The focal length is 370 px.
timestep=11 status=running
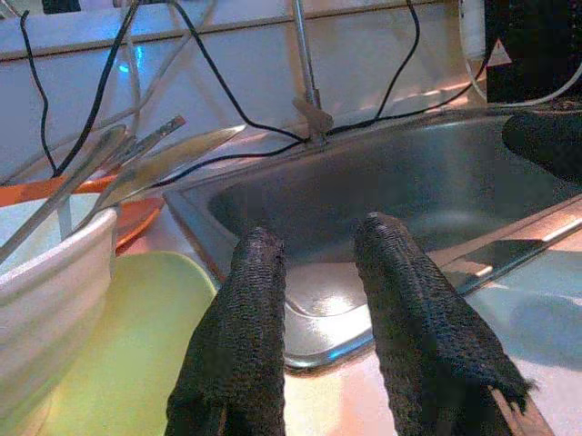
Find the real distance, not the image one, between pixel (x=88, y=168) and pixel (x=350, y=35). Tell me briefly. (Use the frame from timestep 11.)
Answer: Pixel (x=88, y=168) and pixel (x=350, y=35) sit about 57 cm from each other.
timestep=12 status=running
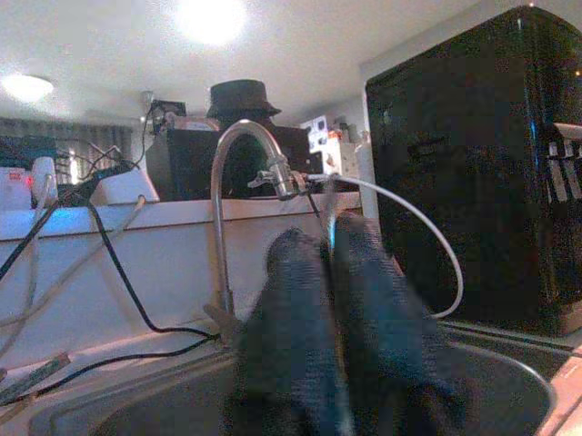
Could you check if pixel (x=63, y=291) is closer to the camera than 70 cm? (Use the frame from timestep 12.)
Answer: Yep.
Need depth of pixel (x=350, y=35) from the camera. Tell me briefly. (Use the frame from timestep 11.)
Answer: Relative to the camera, pixel (x=350, y=35) sits at a depth of 63 cm.
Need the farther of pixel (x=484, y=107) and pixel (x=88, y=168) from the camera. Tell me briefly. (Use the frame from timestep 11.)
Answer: When pixel (x=484, y=107) and pixel (x=88, y=168) are compared by camera distance, the farther is pixel (x=484, y=107).
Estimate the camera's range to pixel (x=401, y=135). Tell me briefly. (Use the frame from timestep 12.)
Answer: Relative to the camera, pixel (x=401, y=135) sits at a depth of 65 cm.
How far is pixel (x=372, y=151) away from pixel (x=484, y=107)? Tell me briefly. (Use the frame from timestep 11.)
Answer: distance from pixel (x=372, y=151) to pixel (x=484, y=107) is roughly 22 cm
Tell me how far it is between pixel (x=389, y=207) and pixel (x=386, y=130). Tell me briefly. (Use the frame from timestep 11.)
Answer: Measured point to point, pixel (x=389, y=207) and pixel (x=386, y=130) are 13 cm apart.
